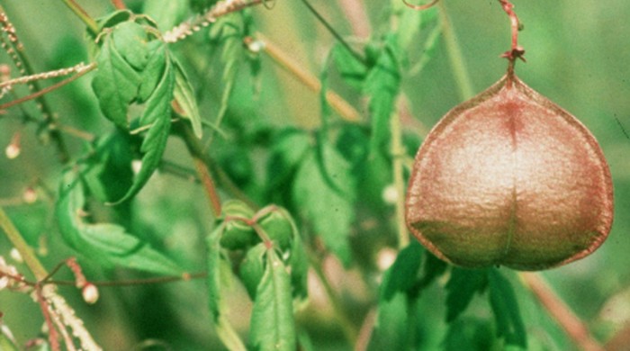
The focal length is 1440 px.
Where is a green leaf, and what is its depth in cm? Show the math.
Position in the image: (155, 122)
Opposite edges: (130, 198), (164, 45)
Span in the image = √((164 − 130)² + (198 − 45)²) = 157 px
True span ≈ 2.3 cm
Distance from the camera = focal length × true span / span in the image = 1440 × 2.3 / 157 = 21.1 cm
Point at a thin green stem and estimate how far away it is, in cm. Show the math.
Position in the image: (399, 178)
Opposite edges: (395, 113), (402, 247)
Span in the image = √((402 − 395)² + (247 − 113)²) = 134 px
True span ≈ 2.5 cm
Distance from the camera = focal length × true span / span in the image = 1440 × 2.5 / 134 = 26.9 cm
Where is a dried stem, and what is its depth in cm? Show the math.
Position in the image: (303, 76)
Opposite edges: (247, 38), (360, 120)
Span in the image = √((360 − 247)² + (120 − 38)²) = 140 px
True span ≈ 2.8 cm
Distance from the camera = focal length × true span / span in the image = 1440 × 2.8 / 140 = 28.8 cm
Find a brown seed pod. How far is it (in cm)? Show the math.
Position in the image: (510, 184)
Opposite edges: (409, 180), (611, 187)
Span in the image = √((611 − 409)² + (187 − 180)²) = 202 px
True span ≈ 3.0 cm
Distance from the camera = focal length × true span / span in the image = 1440 × 3.0 / 202 = 21.4 cm
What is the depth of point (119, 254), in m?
0.239
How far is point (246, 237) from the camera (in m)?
0.231
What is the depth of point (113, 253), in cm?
23.9
